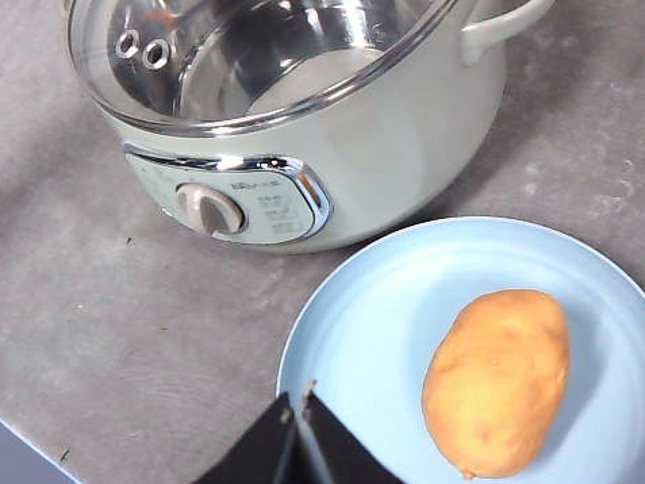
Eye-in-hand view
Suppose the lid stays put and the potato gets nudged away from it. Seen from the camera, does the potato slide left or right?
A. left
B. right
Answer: B
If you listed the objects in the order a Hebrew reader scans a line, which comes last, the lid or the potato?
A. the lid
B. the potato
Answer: A
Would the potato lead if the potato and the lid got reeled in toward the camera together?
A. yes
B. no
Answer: A
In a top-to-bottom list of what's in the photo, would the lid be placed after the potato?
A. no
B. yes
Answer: A
